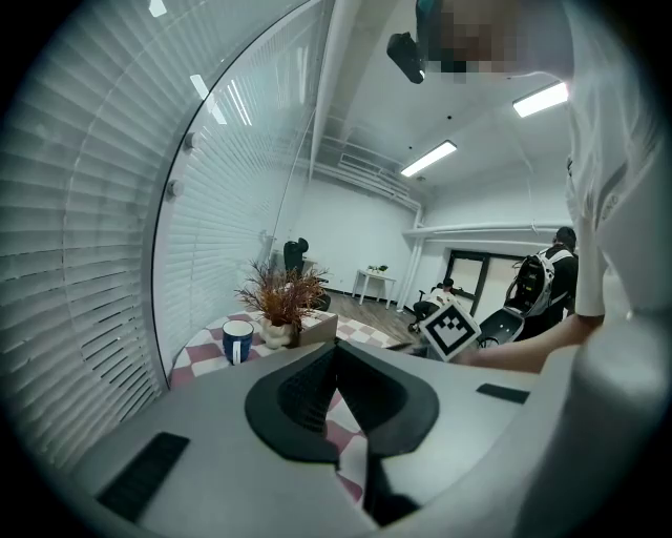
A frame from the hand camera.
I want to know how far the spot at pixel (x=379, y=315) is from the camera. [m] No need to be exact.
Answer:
About 3.13 meters
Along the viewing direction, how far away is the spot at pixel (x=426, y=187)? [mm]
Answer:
About 3542 millimeters
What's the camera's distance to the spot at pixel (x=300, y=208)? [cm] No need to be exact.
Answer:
About 335 centimeters
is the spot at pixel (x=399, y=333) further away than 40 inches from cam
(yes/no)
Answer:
Yes
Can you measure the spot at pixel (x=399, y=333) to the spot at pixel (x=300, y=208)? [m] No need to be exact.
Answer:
About 3.17 meters
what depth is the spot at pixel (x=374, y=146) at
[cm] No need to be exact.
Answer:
About 282 centimeters
